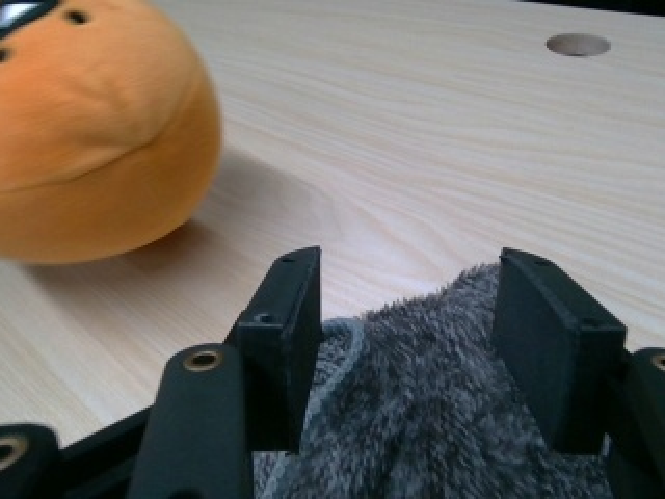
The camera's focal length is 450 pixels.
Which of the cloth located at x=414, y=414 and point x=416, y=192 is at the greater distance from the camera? point x=416, y=192
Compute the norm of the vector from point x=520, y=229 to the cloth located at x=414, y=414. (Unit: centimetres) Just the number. 12.6
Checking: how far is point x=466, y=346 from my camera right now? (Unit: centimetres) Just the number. 13.8
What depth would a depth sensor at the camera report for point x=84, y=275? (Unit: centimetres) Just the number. 24.2
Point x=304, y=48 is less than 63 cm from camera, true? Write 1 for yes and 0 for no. 1
